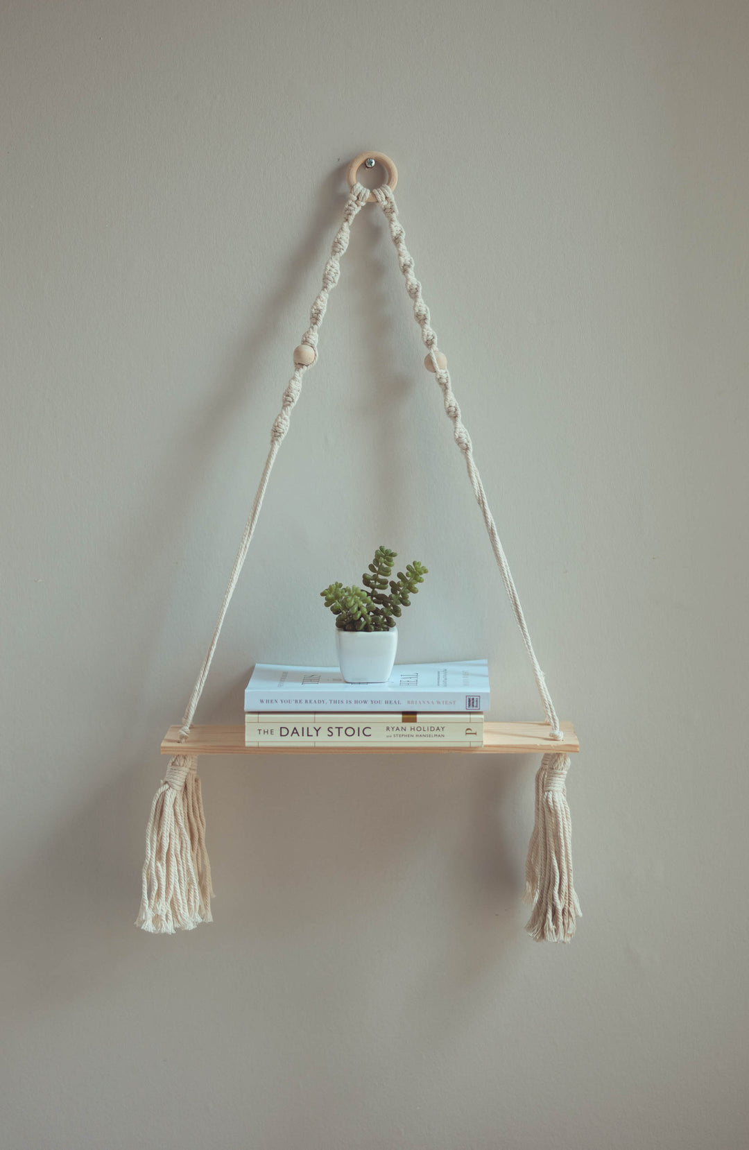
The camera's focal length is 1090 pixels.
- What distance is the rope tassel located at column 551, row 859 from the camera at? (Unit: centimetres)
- About 92.9 cm.
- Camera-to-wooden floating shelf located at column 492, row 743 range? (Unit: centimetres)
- I'd say 88.3 cm.
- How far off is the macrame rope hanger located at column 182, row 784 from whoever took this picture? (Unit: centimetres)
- The camera is 92.5 cm from the macrame rope hanger located at column 182, row 784.
